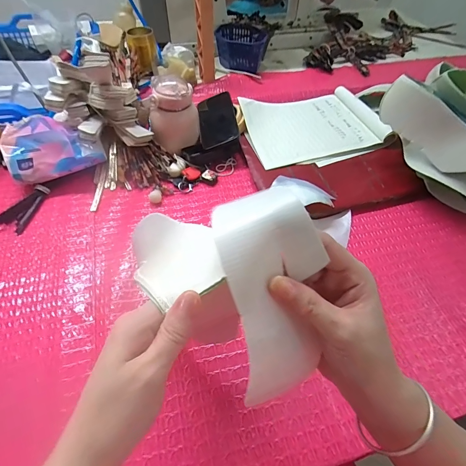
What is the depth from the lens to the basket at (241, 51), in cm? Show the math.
Edges: (215, 39), (269, 39)
True size parallel to the image plane ≈ 13.9 cm
Size in the image = 269 - 215 = 54 px
Focal length ≈ 310 px
Distance = focal length × true size / size in the image = 310 × 13.9 / 54 = 79.8 cm
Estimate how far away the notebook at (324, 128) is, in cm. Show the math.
Edges: (248, 141), (390, 126)
True size parallel to the image plane ≈ 29.4 cm
Size in the image = √((390 - 248)² + (141 - 126)²) = 143 px
Distance = focal length × true size / size in the image = 310 × 29.4 / 143 = 63.7 cm
